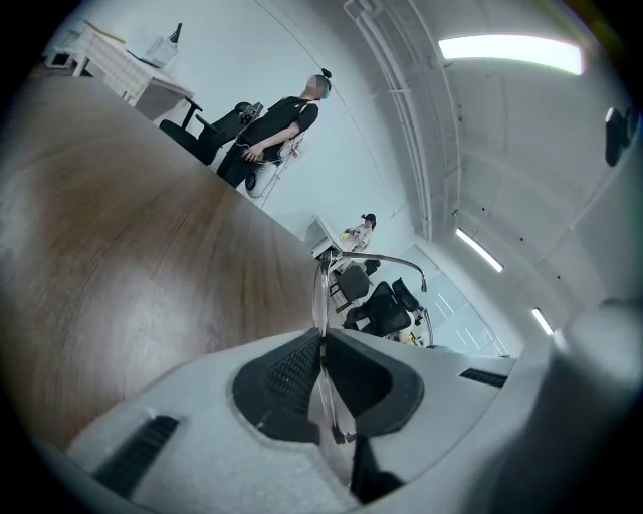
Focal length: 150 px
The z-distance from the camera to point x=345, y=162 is 218 centimetres.
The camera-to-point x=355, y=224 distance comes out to 308 centimetres.
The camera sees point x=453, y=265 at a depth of 311 centimetres.
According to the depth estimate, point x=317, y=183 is 226 centimetres from the camera.
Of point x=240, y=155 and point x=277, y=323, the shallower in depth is point x=277, y=323.
